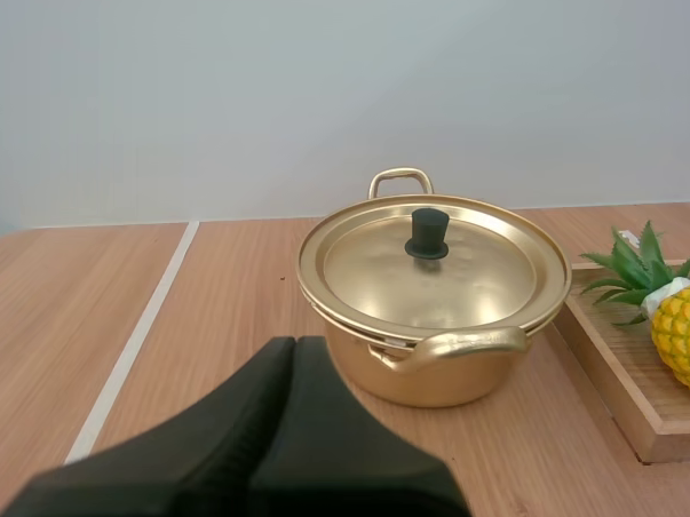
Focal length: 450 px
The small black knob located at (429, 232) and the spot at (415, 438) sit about 120 mm from each other.
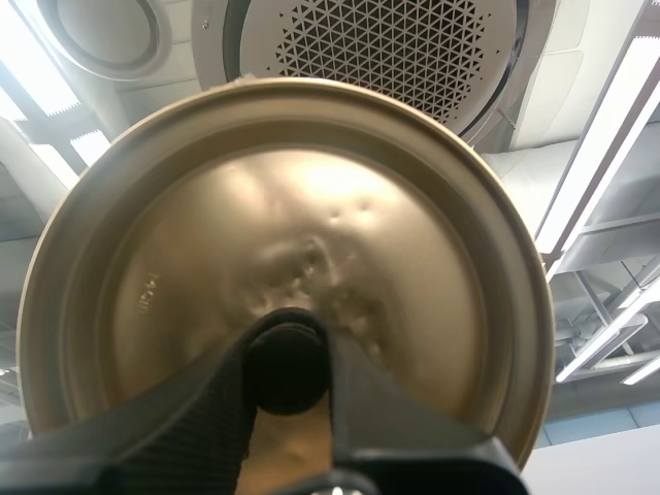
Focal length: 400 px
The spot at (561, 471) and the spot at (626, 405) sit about 4270 mm from each other.
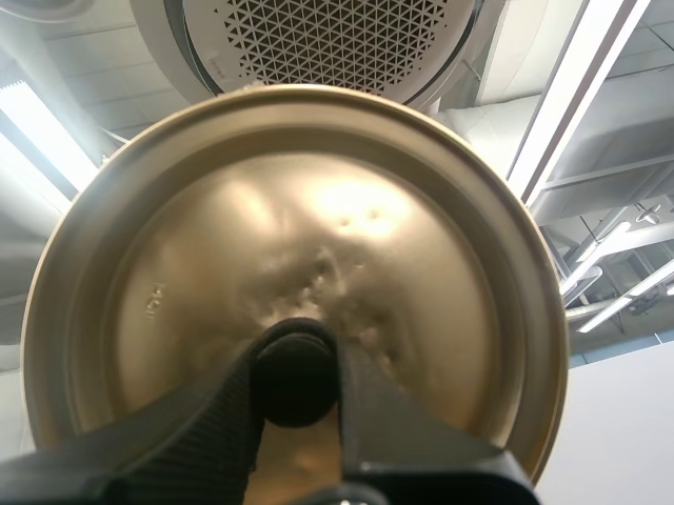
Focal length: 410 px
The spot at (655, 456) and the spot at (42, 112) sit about 1437 mm from each other.
